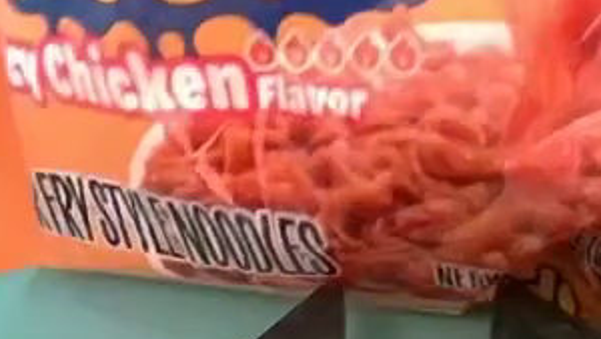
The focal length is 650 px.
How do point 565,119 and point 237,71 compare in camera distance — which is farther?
point 237,71

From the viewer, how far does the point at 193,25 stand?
10.1 cm

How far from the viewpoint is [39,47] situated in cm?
11.6

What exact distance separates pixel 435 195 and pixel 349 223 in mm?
15

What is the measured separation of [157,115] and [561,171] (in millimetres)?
64

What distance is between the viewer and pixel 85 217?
4.93 inches

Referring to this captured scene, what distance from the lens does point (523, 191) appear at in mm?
80

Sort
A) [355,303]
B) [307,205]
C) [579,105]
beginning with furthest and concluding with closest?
[355,303] > [307,205] > [579,105]

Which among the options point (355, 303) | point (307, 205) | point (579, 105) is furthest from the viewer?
point (355, 303)

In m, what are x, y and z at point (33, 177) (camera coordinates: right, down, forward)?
(-0.049, 0.002, 0.128)

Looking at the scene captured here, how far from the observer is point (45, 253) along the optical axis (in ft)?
0.443

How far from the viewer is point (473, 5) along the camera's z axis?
79 mm

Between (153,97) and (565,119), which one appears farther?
(153,97)

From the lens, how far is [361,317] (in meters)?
0.121

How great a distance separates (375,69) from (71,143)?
0.060 metres

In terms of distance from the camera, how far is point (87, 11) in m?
0.108

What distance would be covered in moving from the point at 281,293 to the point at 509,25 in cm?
6.2

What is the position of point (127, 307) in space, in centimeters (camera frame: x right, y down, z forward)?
(-3.6, 2.9, 14.0)

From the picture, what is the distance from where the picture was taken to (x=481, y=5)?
0.258ft

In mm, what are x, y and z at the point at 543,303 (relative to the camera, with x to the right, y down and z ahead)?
(36, 20, 93)

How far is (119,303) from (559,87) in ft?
0.335

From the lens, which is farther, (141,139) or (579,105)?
(141,139)

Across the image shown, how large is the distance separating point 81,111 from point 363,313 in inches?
2.40
